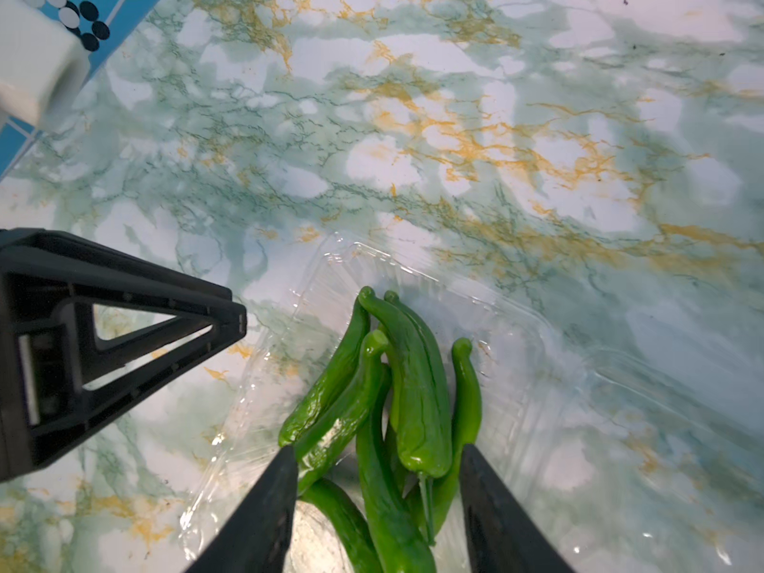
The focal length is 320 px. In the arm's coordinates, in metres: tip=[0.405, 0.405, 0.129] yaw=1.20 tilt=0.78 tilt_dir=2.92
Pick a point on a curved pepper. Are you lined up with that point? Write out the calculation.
Curved pepper: pixel (337, 375)
Where the gripper would land, going straight down: (389, 433)
Offset right in the image ≈ -0.033 m
Offset up in the image ≈ 0.026 m
Image right, in the arm's axes = (cos(yaw), sin(yaw)) = (cos(1.20), sin(1.20)) = (0.362, 0.932)
Image up, in the arm's axes = (-sin(yaw), cos(yaw)) = (-0.932, 0.362)
Move = offset right · image right + offset up · image up = -0.033 · (0.362, 0.932) + 0.026 · (-0.932, 0.362) = (-0.036, -0.021) m
New position = tip + move = (0.405, 0.405) + (-0.036, -0.021) = (0.369, 0.384) m
Length of the move = √((-0.036)² + (-0.021)²) = 0.042 m
Lined up (within 0.02 m)? 0.042 ≥ 0.02, so no
